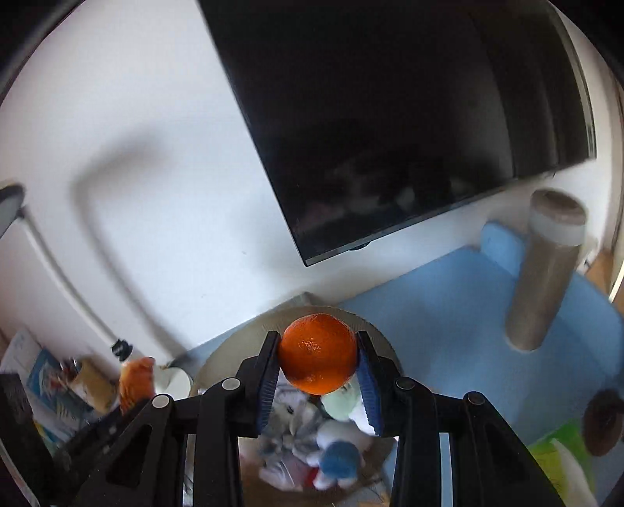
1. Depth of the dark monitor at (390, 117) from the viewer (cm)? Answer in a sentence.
The distance between the lens and the dark monitor at (390, 117) is 18.7 cm.
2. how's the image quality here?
a bit soft and grainy
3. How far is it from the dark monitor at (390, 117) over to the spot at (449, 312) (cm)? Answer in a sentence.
The distance from the dark monitor at (390, 117) to the spot at (449, 312) is 28.4 cm.
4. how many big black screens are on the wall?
there's one big black screen on the wall.
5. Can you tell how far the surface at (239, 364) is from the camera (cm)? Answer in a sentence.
The surface at (239, 364) appears at a camera distance of 32.8 cm.
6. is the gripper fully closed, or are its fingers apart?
fingers apart, partly open
